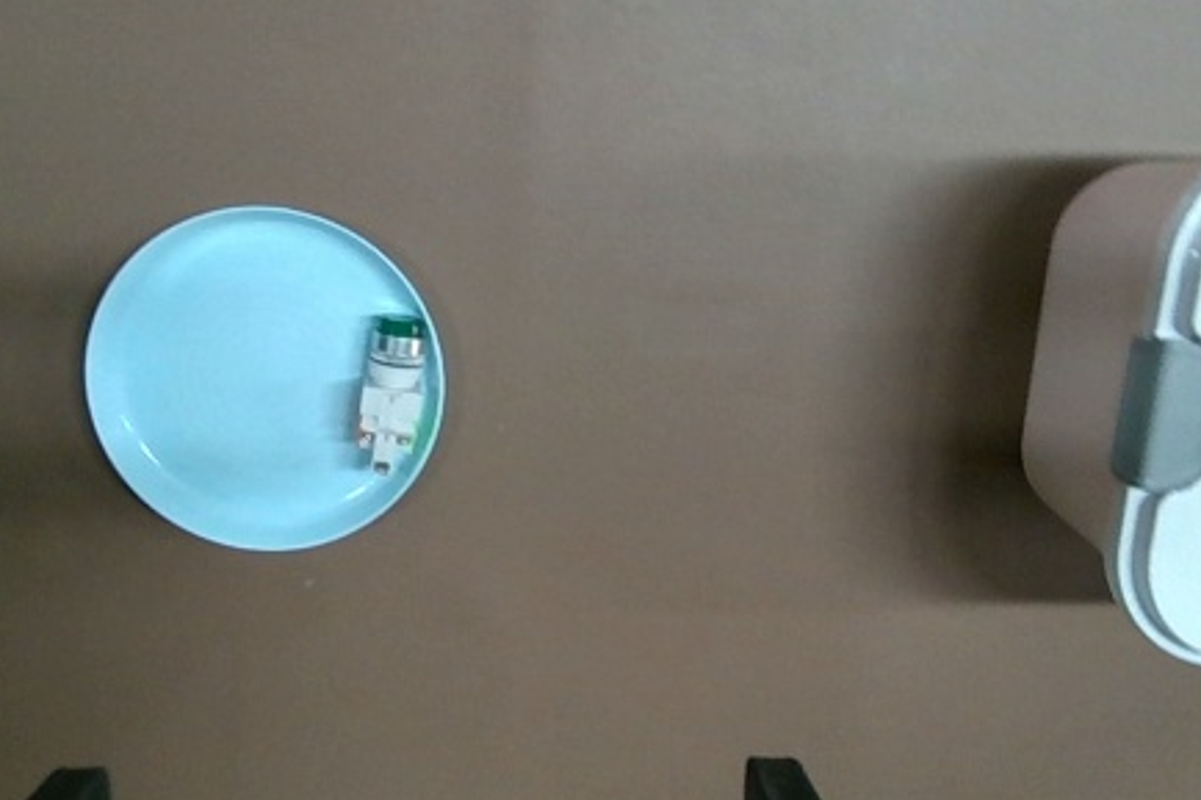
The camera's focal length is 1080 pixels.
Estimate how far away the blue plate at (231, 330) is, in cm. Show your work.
Real size ≈ 18.6 cm
Edges: (87, 379), (444, 379)
Size in pixels = 444 - 87 = 357 px
Depth = focal length * real size / size in pixels = 1080 * 18.6 / 357 = 56.3 cm
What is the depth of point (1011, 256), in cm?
58.0
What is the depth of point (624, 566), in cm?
61.4
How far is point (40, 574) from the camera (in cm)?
59.7
